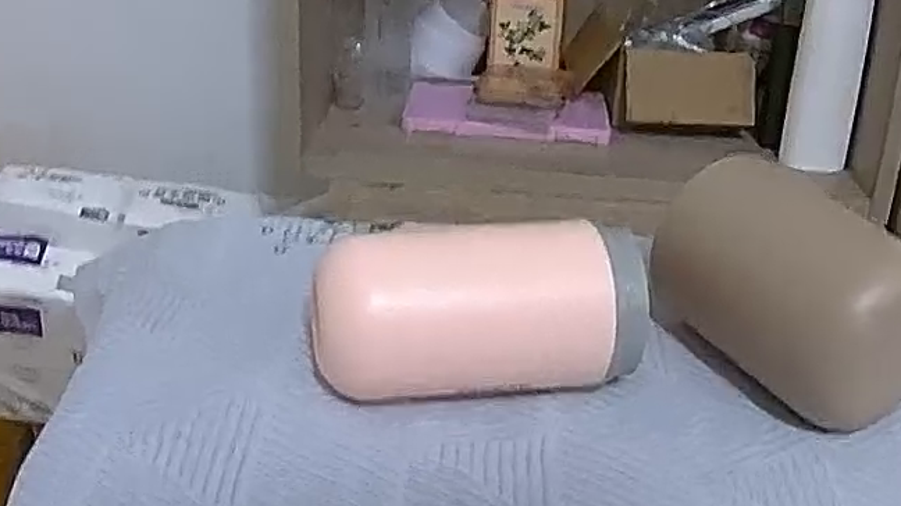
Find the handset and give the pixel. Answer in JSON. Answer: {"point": null}
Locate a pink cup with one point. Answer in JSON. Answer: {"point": [472, 307]}
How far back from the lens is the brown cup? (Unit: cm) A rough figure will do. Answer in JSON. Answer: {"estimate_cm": 35}
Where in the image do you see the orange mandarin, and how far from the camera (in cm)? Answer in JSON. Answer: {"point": null, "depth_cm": null}
